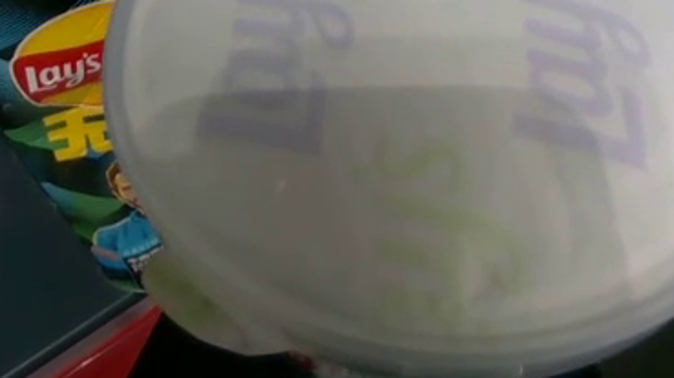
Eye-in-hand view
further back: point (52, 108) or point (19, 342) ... Point (19, 342).
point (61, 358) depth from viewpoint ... 28.4 cm.
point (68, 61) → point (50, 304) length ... 16.6 cm.
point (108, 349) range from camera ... 29.1 cm.
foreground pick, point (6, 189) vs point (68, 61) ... Point (68, 61).
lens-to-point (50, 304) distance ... 29.7 cm.
